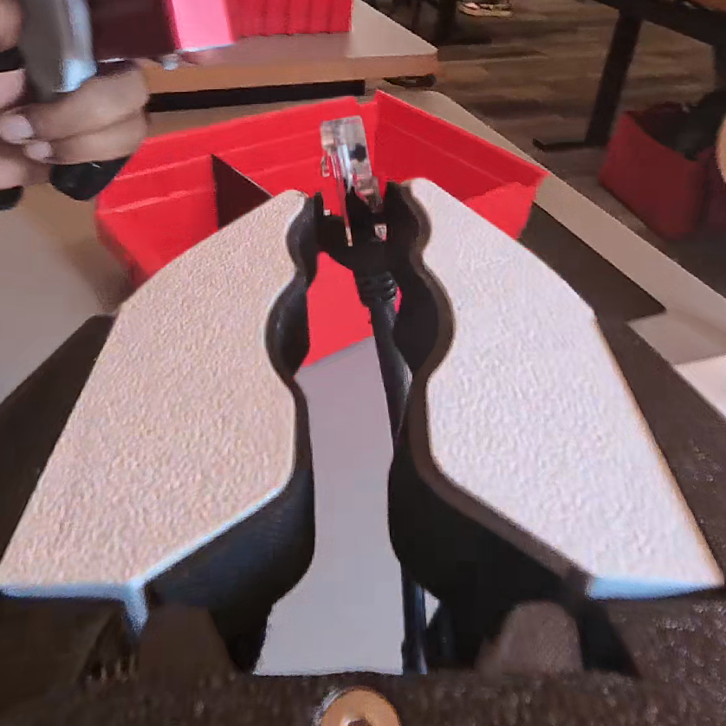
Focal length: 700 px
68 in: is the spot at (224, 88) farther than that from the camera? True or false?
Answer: False.
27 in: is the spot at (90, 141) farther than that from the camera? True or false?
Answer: False.
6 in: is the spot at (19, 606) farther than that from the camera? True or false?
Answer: False.
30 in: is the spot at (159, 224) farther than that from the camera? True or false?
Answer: False.
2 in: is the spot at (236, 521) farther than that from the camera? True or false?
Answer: True.
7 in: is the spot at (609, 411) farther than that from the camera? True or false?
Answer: False.
